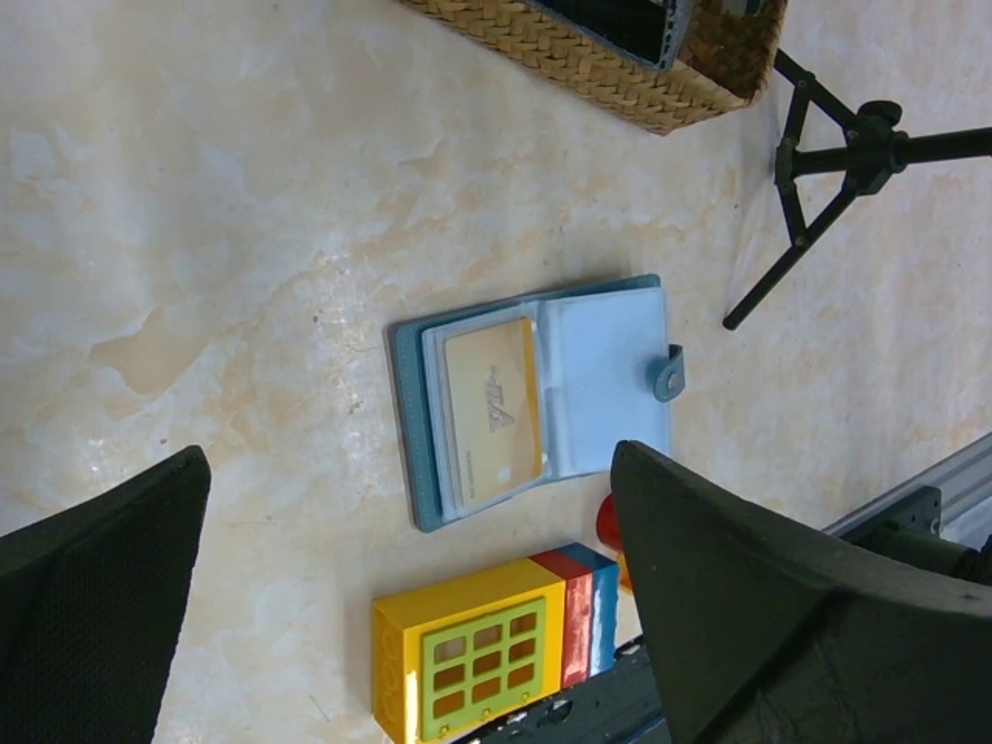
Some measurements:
Q1. Would it be wrong to say the part of the thin black stand at x=879, y=151 is in the right half of the picture?
A1. no

Q2. Between the thin black stand at x=879, y=151 and the image centre, which has the larger pixel x-coordinate, the object or the centre?
A2. the object

